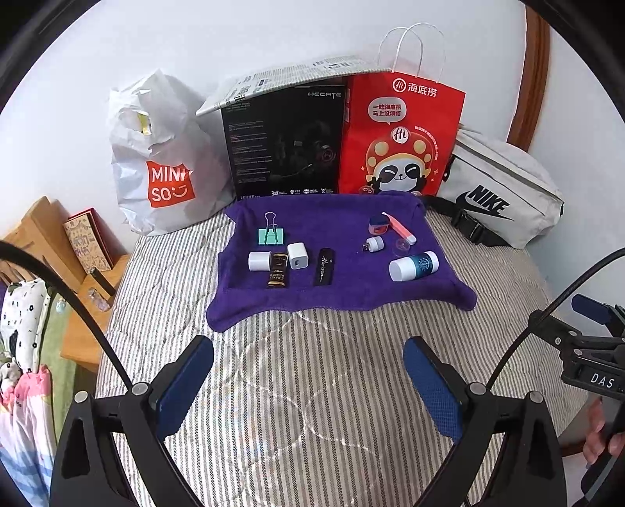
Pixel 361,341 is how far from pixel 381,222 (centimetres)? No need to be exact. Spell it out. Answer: Twenty centimetres.
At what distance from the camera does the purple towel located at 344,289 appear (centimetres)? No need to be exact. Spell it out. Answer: Thirty centimetres.
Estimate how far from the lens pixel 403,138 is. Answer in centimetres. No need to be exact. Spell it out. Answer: Thirty-seven centimetres.
